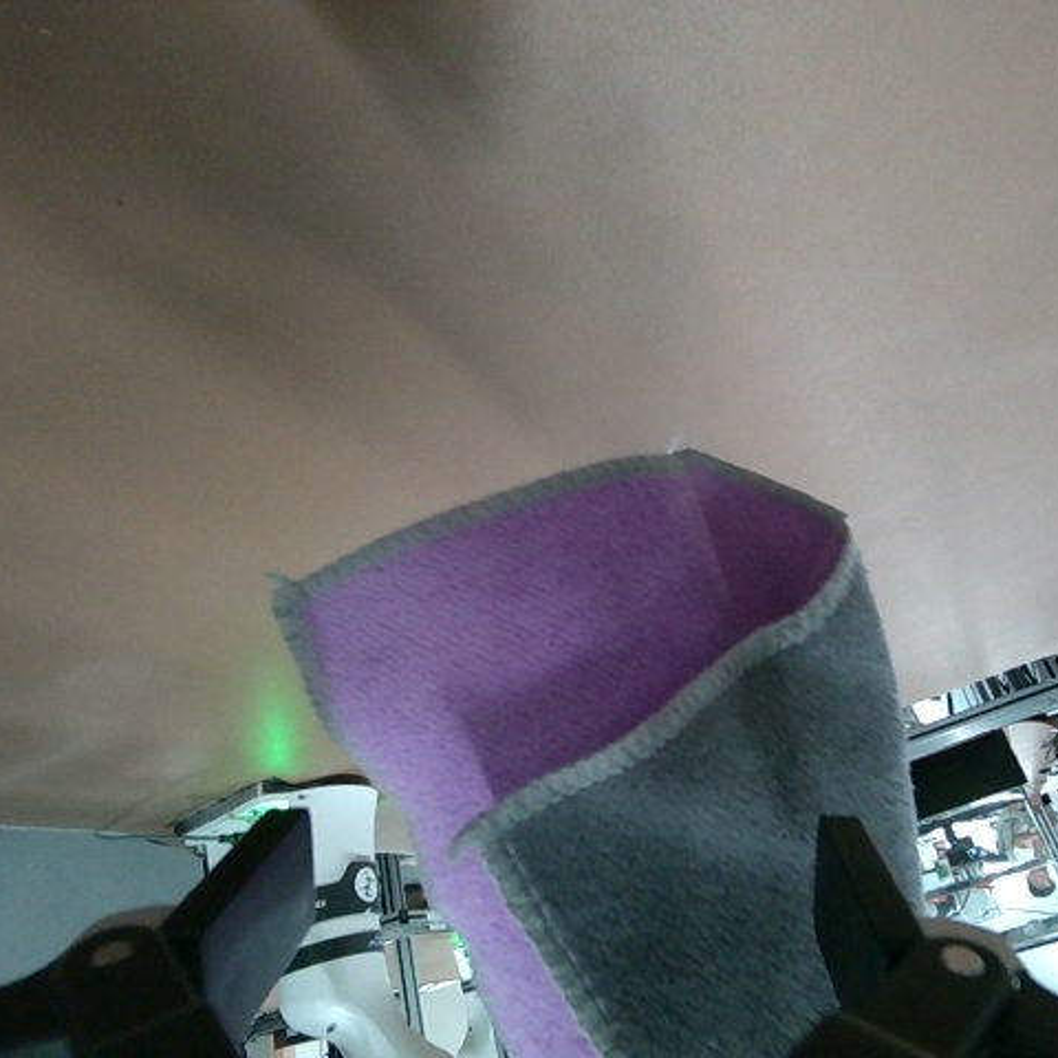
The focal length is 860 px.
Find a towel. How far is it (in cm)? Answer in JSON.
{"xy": [633, 750], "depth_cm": 17.4}
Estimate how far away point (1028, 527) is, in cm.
84.5
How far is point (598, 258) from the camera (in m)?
0.39
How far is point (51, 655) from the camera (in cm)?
55.8
